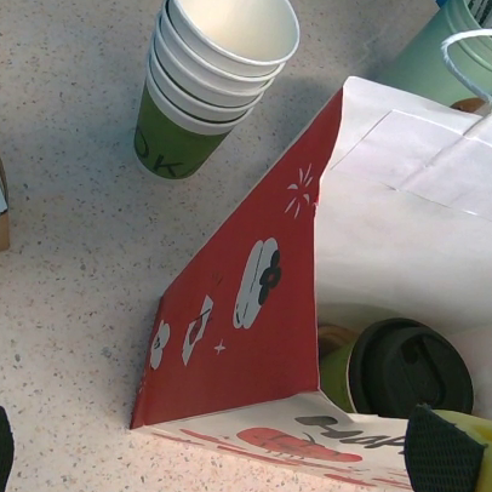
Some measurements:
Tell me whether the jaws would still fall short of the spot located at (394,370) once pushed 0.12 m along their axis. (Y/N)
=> Y
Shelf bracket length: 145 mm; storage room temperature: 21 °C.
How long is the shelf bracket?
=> 145 mm
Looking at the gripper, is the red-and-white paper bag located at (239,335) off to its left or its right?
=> I'm going with right.
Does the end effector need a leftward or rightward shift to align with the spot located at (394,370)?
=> It's right for the spot located at (394,370).
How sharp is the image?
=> It is slightly soft and grainy, but the main objects are clear enough to make out.
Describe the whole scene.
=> An open paper bag with a red side and printed drawings lies on a pale speckled surface, with a dark-lidded cup inside it. A stack of white and green paper cups stands nearby, and a pale green container is at the top right. Dark gripper tips show at the bottom corners.
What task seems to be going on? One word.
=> Packing
